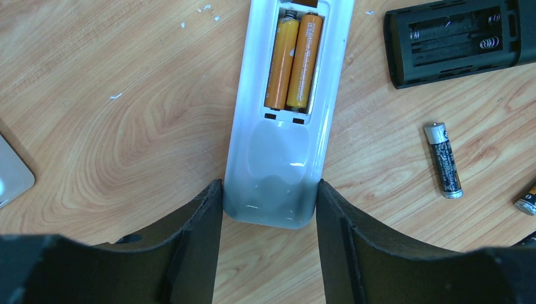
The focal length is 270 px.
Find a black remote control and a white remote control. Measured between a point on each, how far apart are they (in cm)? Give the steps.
Black remote control: at (455, 38), depth ≈ 14.2 cm
White remote control: at (278, 152), depth ≈ 13.6 cm
Difference across the image ≈ 11.0 cm
Depth difference = 14.2 - 13.6 = 0.6 cm
Distance = √(difference across the image² + depth difference²) = √(11.0² + 0.6²) = 11.0 cm
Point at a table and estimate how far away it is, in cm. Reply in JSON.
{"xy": [95, 126], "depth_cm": 14.7}
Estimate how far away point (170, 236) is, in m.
0.075
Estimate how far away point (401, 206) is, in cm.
15.7
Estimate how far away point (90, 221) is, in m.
0.153
